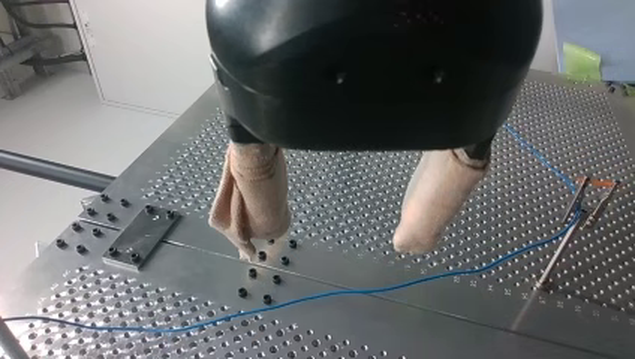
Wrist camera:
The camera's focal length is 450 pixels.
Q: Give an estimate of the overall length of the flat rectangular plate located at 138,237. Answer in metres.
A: Approximately 0.099 metres.
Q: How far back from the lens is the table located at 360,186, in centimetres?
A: Approximately 68.7 centimetres.
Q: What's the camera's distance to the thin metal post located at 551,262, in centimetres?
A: Approximately 53.3 centimetres.
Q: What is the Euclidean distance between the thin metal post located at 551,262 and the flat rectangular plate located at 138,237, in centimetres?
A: Approximately 50.2 centimetres.
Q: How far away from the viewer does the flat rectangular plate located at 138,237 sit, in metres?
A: Approximately 0.575 metres.
